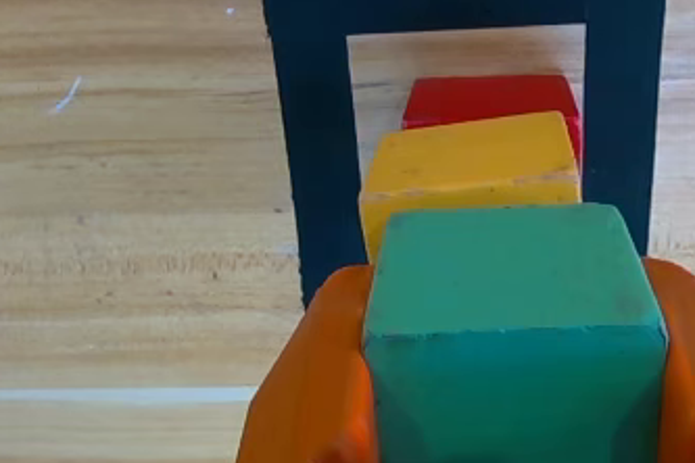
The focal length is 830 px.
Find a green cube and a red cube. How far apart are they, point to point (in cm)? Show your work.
Green cube: at (514, 347), depth ≈ 10.8 cm
Red cube: at (493, 96), depth ≈ 20.6 cm
Offset across the image ≈ 5.1 cm
Depth offset = 20.6 - 10.8 = 9.8 cm
Total distance = √(offset across the image² + depth offset²) = √(5.1² + 9.8²) = 11.0 cm
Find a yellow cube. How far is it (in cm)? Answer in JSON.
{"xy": [472, 178], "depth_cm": 14.6}
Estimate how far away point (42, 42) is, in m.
0.218
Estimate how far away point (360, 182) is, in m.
0.232
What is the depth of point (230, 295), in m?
0.249
